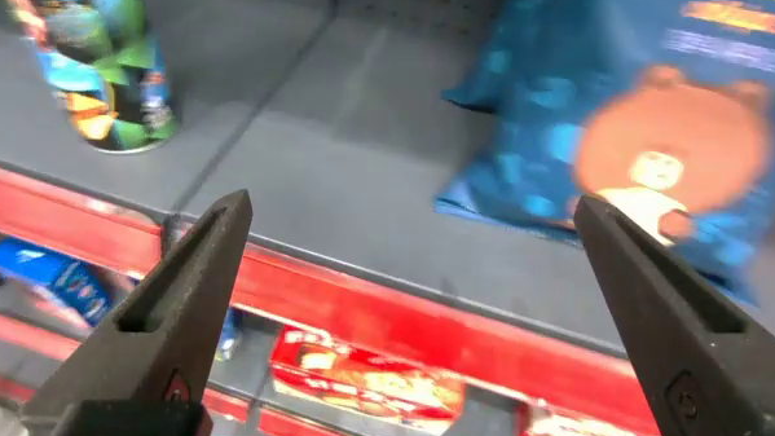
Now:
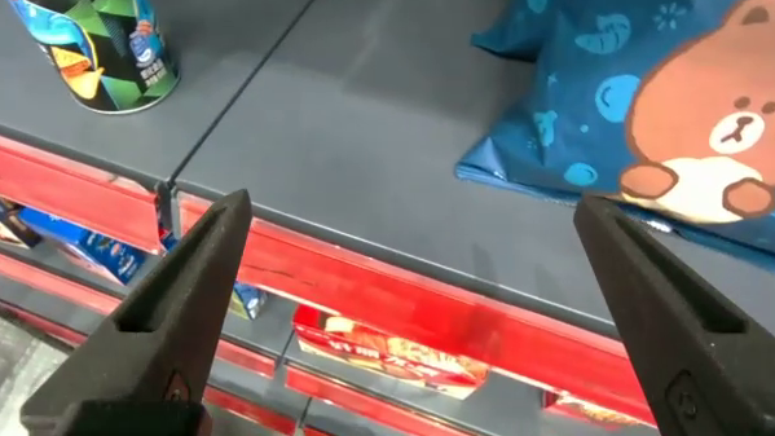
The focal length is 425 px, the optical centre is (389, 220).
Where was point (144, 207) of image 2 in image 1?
[147, 238]
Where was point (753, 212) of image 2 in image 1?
[682, 238]
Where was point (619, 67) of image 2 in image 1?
[565, 119]
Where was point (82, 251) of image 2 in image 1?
[51, 293]
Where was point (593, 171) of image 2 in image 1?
[550, 204]
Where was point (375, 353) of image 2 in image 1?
[353, 390]
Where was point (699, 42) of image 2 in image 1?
[623, 100]
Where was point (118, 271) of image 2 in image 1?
[86, 313]
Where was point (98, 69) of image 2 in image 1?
[113, 113]
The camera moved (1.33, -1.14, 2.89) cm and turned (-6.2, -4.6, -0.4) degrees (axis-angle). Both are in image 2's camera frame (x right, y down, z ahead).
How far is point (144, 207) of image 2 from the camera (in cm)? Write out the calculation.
Match in image 1: (147, 238)
Lens distortion: small
Corrected for the turn = (147, 238) rotated by (6.2, 4.6, 0.4) degrees = (190, 191)
Shift in x = 190 - 144 = 46 px
Pixels from centre = 190 - 389 = -199 px
Depth = (focal length * move right - pixels from centre * move ahead) / shift = (425 * 1.33 - (-199) * 2.89) / 46 = (565.25 - (-575.11)) / 46 = 1140.36 / 46 = 24.8 cm
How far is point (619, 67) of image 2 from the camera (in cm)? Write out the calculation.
Match in image 1: (565, 119)
Lens distortion: small
Corrected for the turn = (565, 119) rotated by (6.2, 4.6, 0.4) degrees = (614, 65)
Shift in x = 614 - 619 = -5 px, too small to triangulate
Depth by eye ~ 18.1 cm
